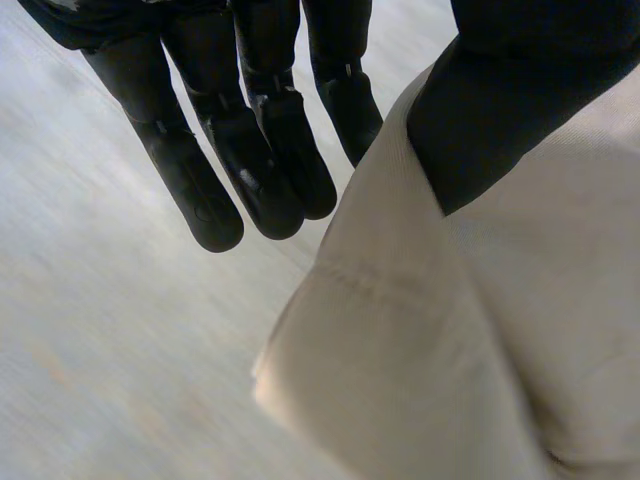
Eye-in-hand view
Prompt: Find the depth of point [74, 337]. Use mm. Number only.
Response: 547

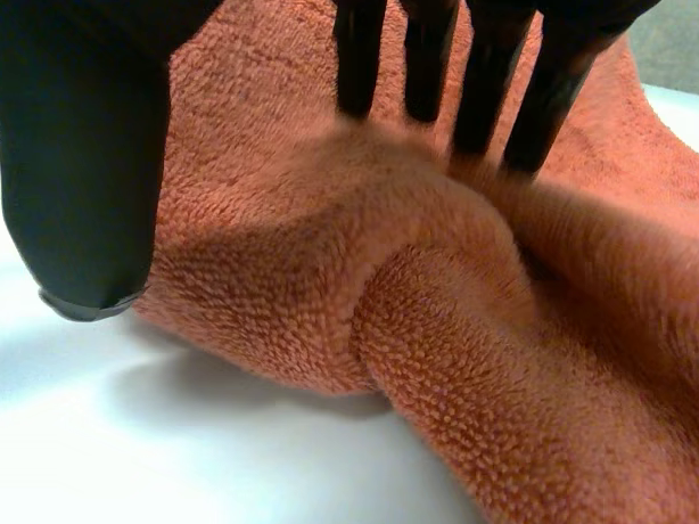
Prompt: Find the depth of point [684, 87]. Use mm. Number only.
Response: 666

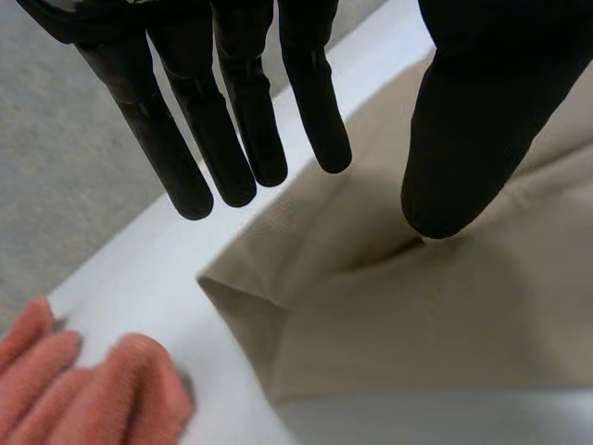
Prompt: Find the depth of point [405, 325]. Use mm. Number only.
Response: 145

